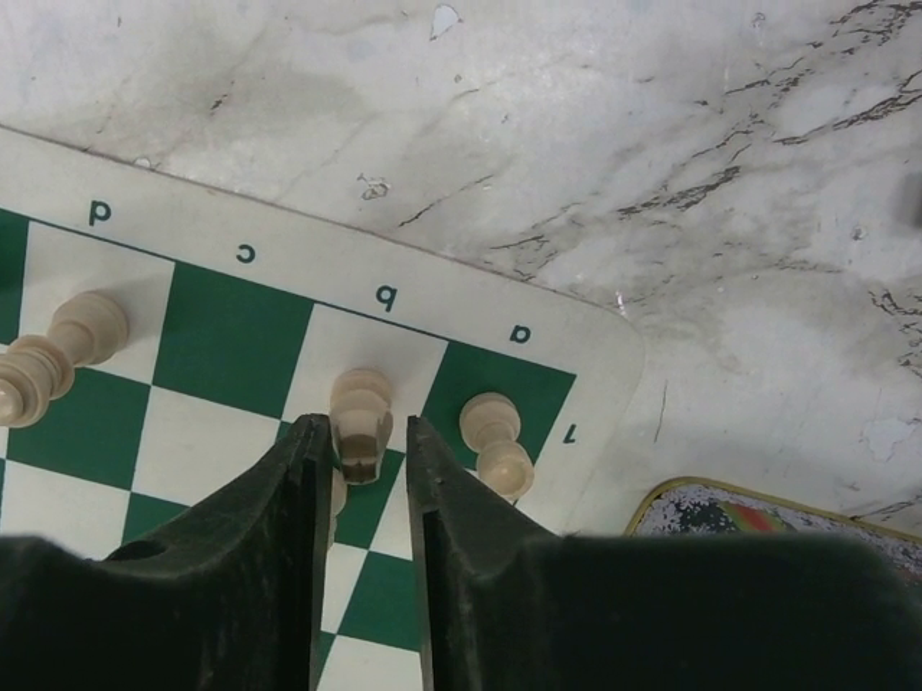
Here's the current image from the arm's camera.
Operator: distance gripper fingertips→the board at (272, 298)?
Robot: 0.043 metres
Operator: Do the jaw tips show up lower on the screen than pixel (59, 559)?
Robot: no
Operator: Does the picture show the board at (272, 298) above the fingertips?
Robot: yes
